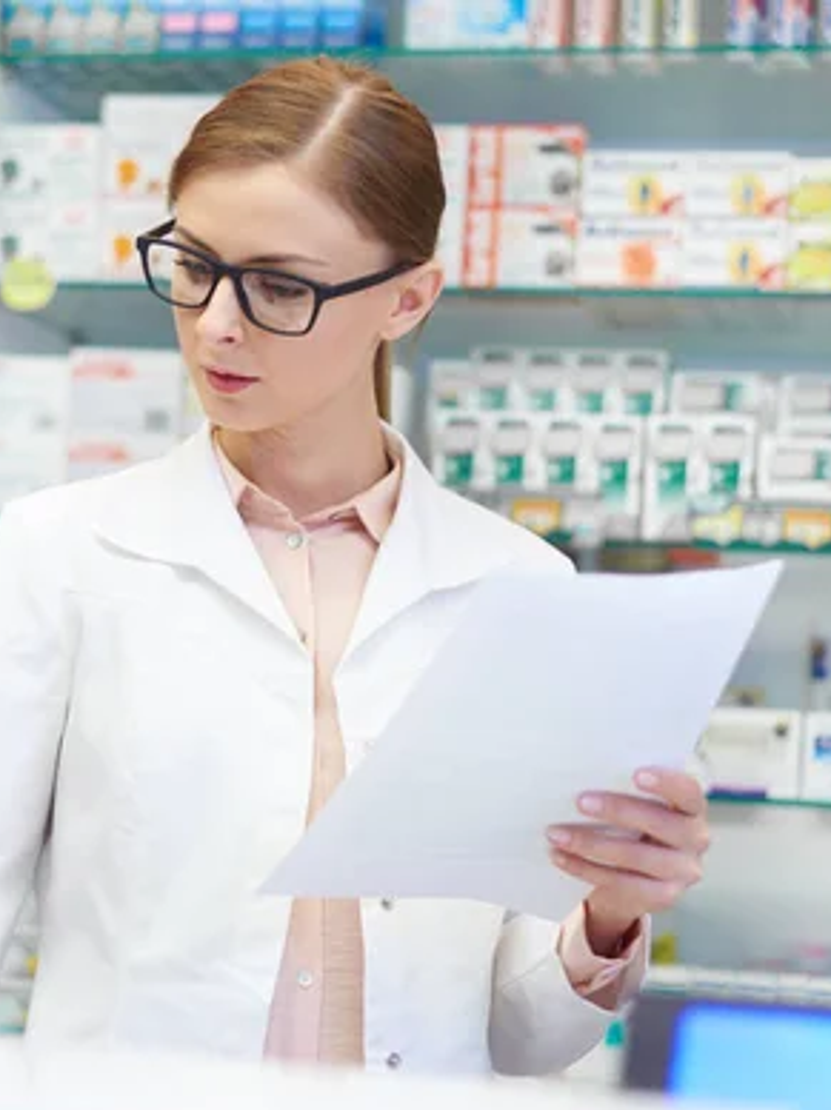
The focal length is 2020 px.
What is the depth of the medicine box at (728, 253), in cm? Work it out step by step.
Edges: (681, 252), (788, 255)
Physical size ≈ 17.4 cm
Size in pixels = √((788 − 681)² + (255 − 252)²) = 107 px
Depth = focal length × physical size ÷ size in pixels = 2020 × 17.4 ÷ 107 = 328.5 cm
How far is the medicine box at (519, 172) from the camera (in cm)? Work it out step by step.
Edges: (467, 167), (582, 167)
Physical size ≈ 19.1 cm
Size in pixels = 582 − 467 = 115 px
Depth = focal length × physical size ÷ size in pixels = 2020 × 19.1 ÷ 115 = 335.5 cm
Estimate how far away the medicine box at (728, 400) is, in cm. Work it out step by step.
Edges: (668, 386), (774, 400)
Physical size ≈ 17.2 cm
Size in pixels = √((774 − 668)² + (400 − 386)²) = 107 px
Depth = focal length × physical size ÷ size in pixels = 2020 × 17.2 ÷ 107 = 324.7 cm
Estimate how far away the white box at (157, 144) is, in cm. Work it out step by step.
Edges: (102, 100), (219, 100)
Physical size ≈ 19.8 cm
Size in pixels = 219 − 102 = 117 px
Depth = focal length × physical size ÷ size in pixels = 2020 × 19.8 ÷ 117 = 341.8 cm
